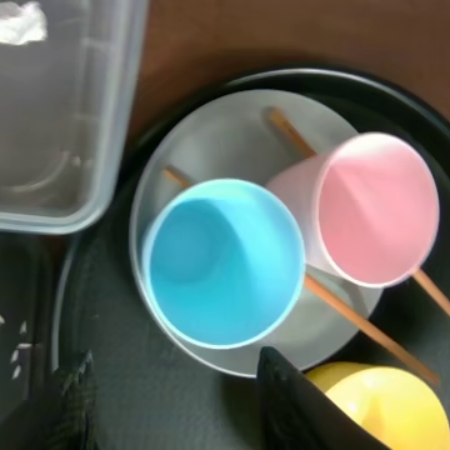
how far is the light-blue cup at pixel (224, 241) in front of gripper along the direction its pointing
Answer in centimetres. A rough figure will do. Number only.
16
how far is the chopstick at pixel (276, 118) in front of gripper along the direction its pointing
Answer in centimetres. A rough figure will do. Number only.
21
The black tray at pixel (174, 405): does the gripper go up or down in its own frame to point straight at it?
down
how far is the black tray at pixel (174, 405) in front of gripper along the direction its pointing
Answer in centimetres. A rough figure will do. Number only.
12
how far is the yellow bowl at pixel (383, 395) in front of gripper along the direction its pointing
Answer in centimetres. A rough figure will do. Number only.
12
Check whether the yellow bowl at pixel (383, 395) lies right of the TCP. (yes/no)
yes
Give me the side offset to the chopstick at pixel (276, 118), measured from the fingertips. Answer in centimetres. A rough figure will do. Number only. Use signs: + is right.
7
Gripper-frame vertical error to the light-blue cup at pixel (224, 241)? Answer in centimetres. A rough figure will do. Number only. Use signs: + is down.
5
